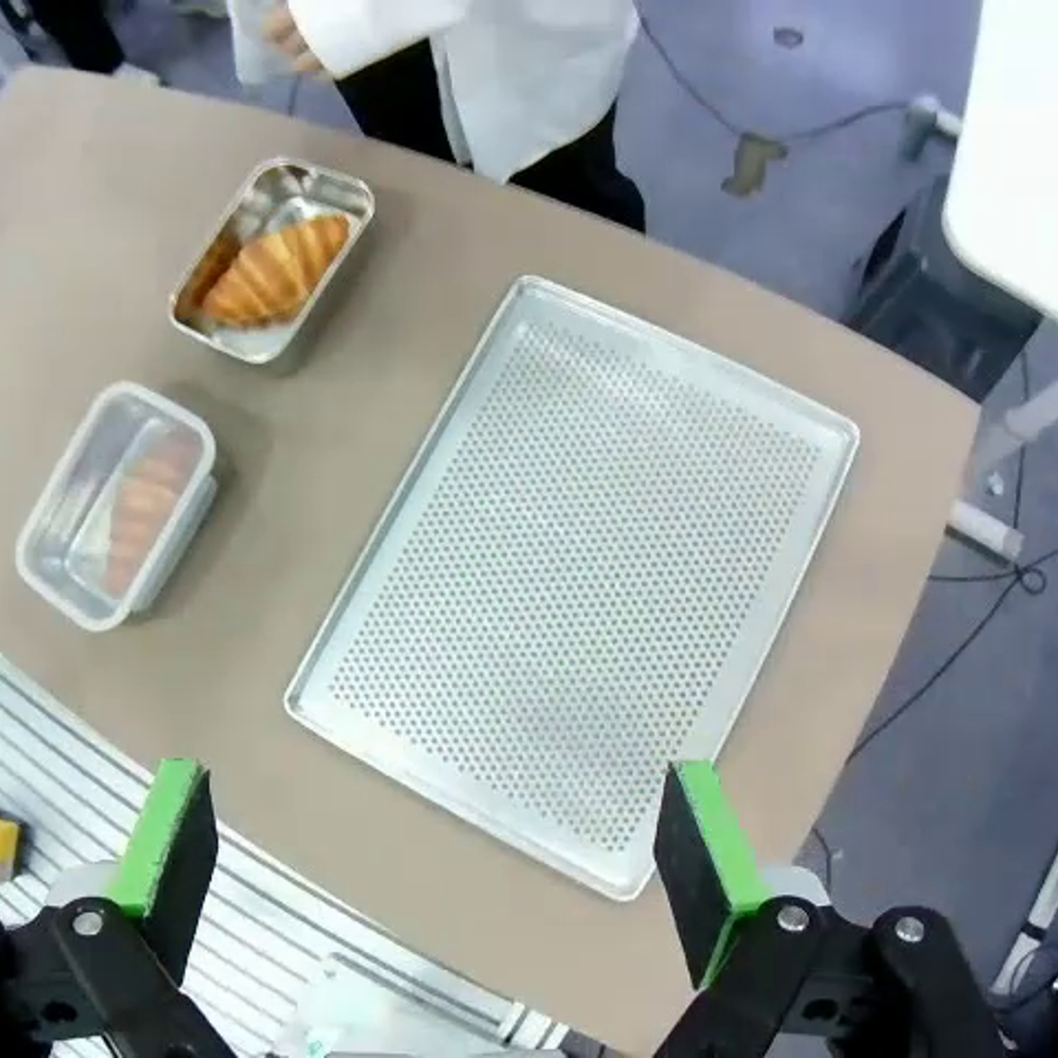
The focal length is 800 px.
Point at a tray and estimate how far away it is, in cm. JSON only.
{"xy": [569, 587], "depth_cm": 59.6}
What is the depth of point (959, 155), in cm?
60.4
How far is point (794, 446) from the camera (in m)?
0.584
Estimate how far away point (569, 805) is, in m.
0.565
